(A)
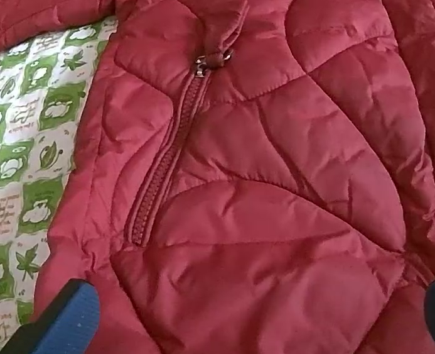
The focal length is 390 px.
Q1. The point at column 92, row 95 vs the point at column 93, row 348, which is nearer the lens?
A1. point at column 93, row 348

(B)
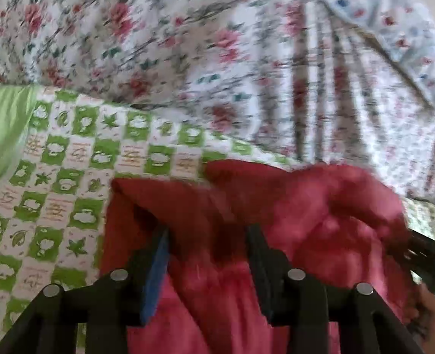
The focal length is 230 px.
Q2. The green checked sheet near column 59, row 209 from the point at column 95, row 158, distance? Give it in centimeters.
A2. 9.6

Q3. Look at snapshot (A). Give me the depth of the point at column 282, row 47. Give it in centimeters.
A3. 26.2

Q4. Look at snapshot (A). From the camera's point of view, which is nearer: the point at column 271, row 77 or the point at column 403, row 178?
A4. point at column 403, row 178

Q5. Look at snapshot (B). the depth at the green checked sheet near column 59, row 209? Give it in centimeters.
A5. 24.5

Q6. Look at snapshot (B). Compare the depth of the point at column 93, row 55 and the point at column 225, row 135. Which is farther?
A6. point at column 225, row 135

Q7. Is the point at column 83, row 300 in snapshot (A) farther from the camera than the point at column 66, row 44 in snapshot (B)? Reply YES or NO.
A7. NO

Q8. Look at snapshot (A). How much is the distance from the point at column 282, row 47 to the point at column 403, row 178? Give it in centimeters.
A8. 12.4

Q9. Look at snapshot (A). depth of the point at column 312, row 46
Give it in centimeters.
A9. 25.8

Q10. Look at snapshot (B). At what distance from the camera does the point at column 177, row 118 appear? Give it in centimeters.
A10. 33.9

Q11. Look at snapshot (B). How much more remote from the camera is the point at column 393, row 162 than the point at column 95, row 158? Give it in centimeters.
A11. 18.2

